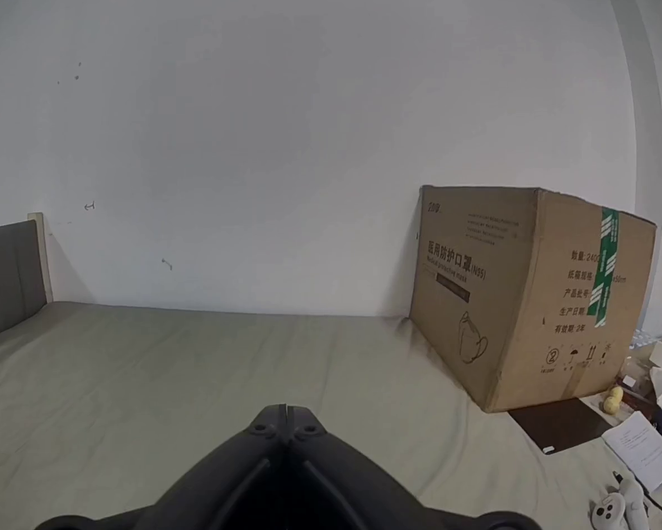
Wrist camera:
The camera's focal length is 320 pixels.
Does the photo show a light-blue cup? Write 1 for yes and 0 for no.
0
Is the large brown cardboard box at (525, 291) out past 40 centimetres from the camera? Write 1 for yes and 0 for no.
1
